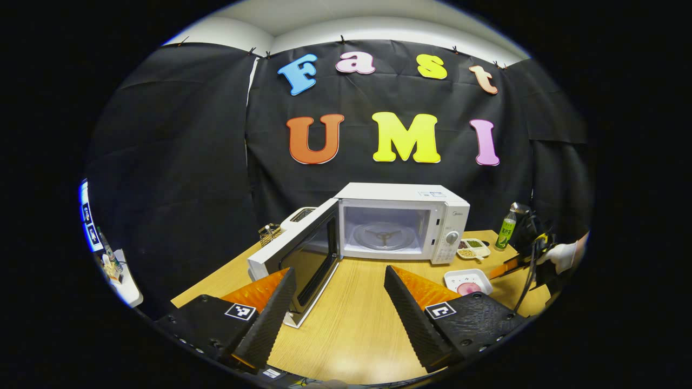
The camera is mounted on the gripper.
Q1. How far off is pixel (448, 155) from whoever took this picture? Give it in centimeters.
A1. 69 cm from the camera.

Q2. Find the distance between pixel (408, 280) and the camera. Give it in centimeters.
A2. 11 cm.

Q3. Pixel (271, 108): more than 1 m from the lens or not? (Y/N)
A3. N.

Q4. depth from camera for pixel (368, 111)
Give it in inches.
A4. I'd estimate 28 in.

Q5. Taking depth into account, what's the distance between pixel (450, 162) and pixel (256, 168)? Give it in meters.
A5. Best guess: 0.98 m.

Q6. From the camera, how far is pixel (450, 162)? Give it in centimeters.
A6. Its depth is about 70 cm.

